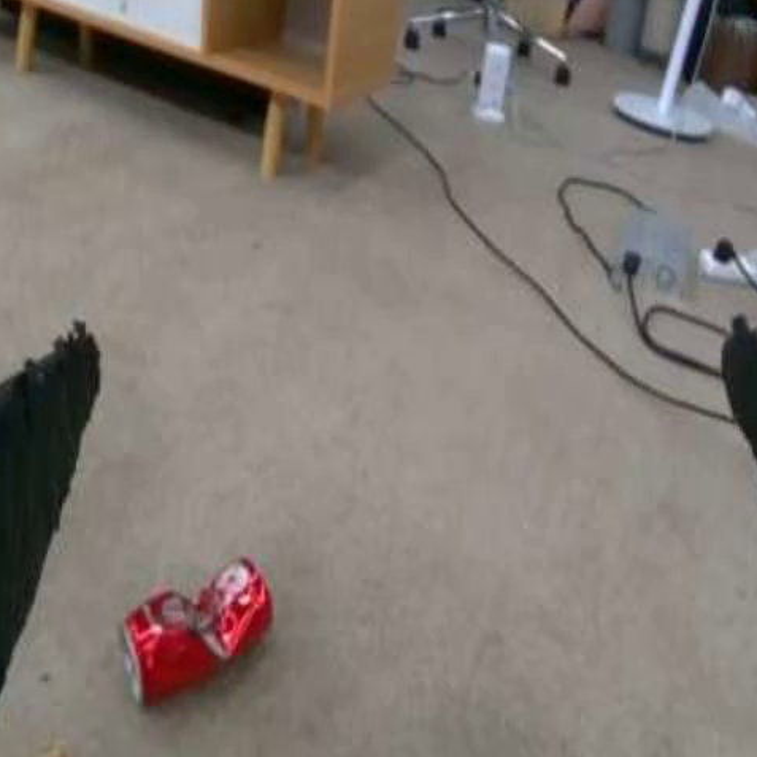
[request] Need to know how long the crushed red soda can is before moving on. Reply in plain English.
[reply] Roughly 12.5 centimetres.
